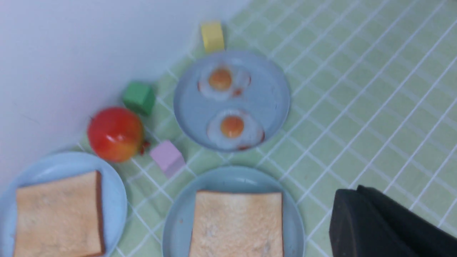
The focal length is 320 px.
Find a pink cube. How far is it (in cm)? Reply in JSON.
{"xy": [165, 154], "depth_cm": 46.0}
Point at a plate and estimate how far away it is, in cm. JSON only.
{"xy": [64, 165], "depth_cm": 47.9}
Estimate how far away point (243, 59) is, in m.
0.56
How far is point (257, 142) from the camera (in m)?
0.50
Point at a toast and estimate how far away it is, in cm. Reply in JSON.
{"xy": [59, 226], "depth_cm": 43.1}
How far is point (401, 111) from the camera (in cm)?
52.1
